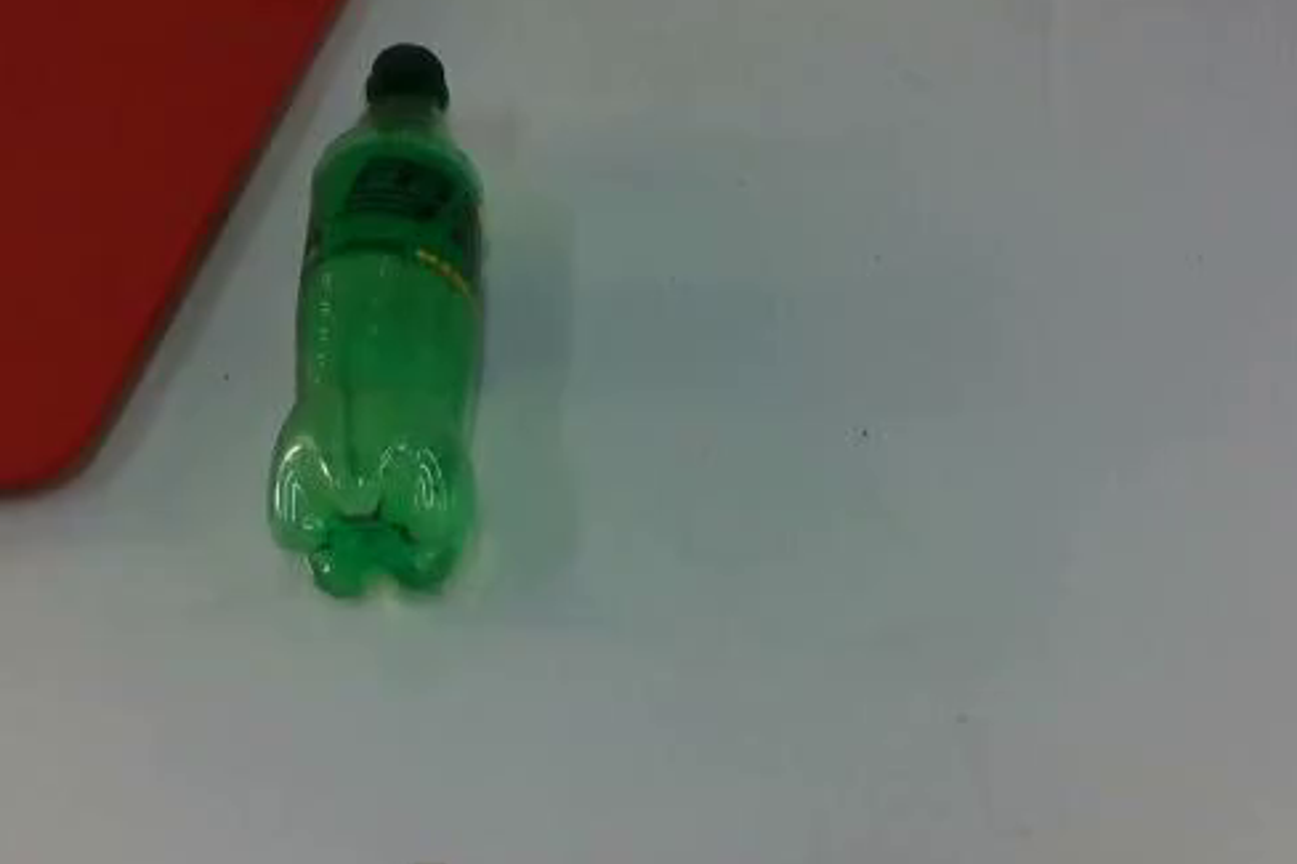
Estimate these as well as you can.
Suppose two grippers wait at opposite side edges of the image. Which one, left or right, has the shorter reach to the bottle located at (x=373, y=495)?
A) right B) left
B) left

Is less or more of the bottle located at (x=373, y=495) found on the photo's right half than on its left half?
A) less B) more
A) less

